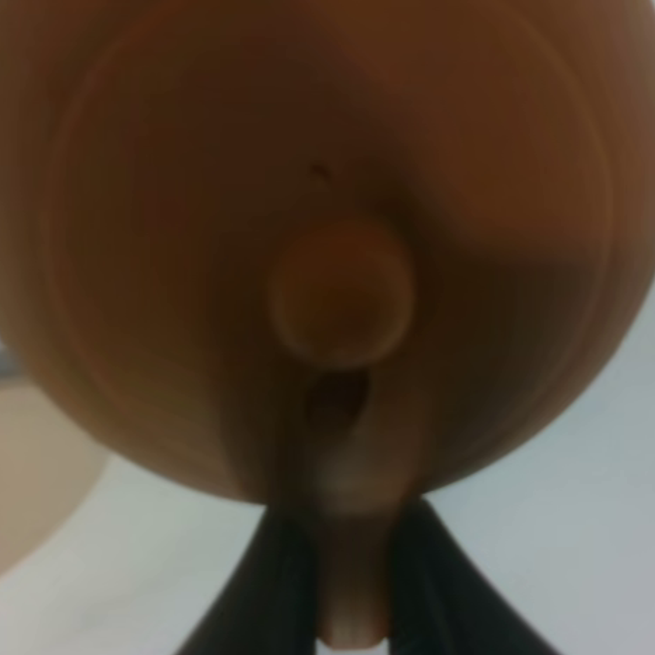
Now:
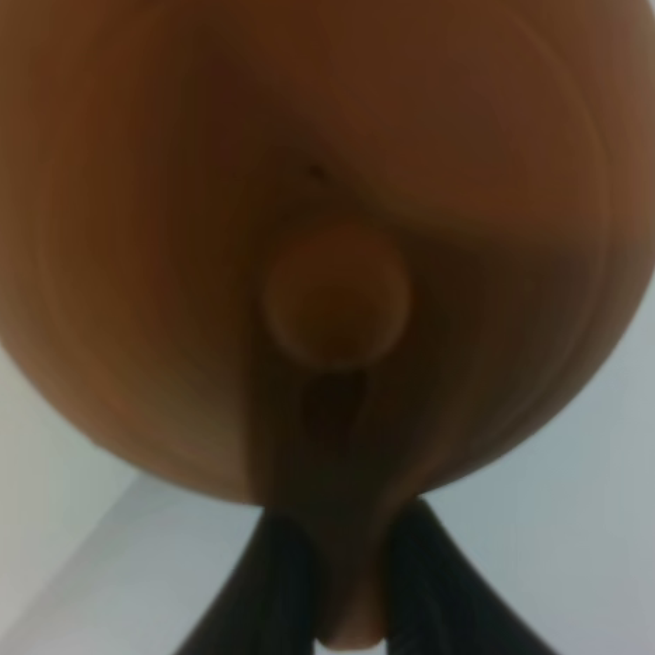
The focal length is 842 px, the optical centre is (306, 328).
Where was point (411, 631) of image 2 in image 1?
on the gripper
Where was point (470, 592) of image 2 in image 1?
on the gripper
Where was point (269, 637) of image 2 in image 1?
on the gripper
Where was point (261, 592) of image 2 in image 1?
on the gripper
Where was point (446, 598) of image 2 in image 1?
on the gripper
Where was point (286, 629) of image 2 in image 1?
on the gripper
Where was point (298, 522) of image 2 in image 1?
on the gripper
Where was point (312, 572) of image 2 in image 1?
on the gripper
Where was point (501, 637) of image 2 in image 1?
on the gripper
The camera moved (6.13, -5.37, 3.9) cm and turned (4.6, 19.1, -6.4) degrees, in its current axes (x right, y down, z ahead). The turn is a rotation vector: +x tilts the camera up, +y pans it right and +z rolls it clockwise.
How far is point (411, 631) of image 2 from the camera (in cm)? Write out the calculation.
In image 1: it moves with the camera, so can't triangulate
Depth ≈ 9.3 cm
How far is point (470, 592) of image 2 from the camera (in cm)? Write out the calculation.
In image 1: it moves with the camera, so can't triangulate
Depth ≈ 8.9 cm
